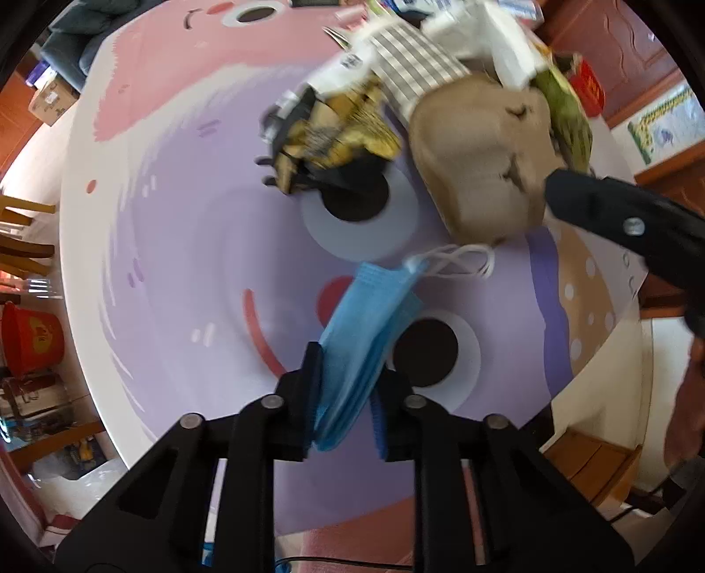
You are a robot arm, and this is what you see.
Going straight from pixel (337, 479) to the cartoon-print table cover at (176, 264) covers sixteen centimetres.
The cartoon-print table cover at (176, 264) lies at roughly thirteen centimetres from the camera.
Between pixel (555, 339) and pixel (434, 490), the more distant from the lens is pixel (555, 339).
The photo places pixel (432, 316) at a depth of fourteen centimetres.
